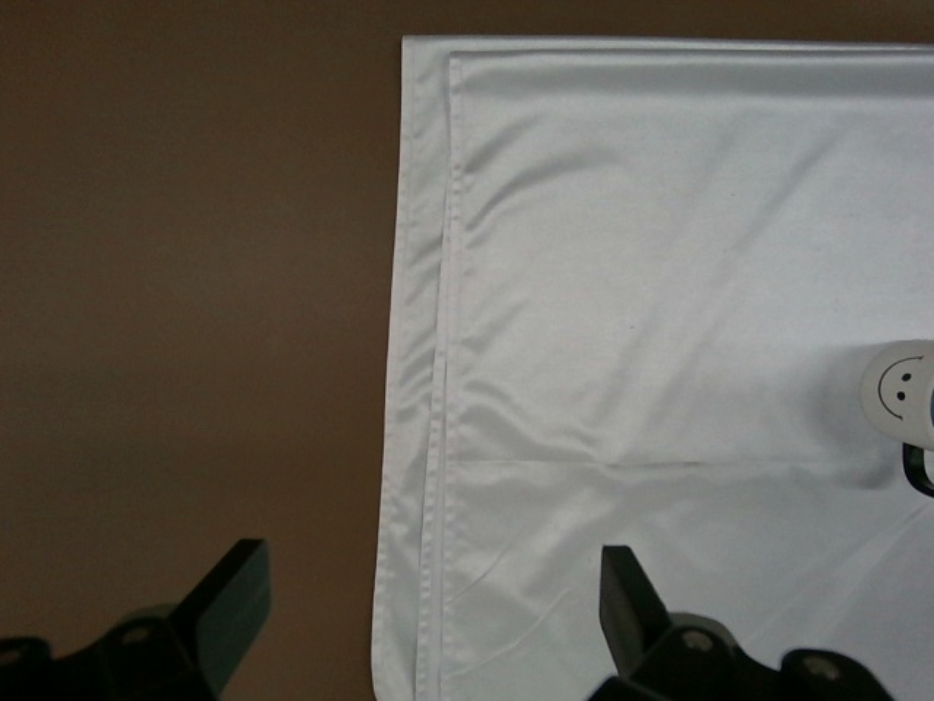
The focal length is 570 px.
how much to nudge the hand left or right for the cloth located at (657, 292)
A: right by 6.7 inches
B: left by 6.7 inches
A
how much to nudge the hand left or right for the white mug located at (904, 390)
A: left by 13.1 inches
B: right by 13.1 inches
B
remaining fingertip advance to the white mug located at (904, 390)?
A: 15.3 inches
B: 23.0 inches
C: 10.2 inches
D: 34.6 inches
C
Need the vertical delta between the gripper's pointing axis and the white mug located at (904, 390) in end-effector coordinates. Answer in inches.
up by 0.6 inches
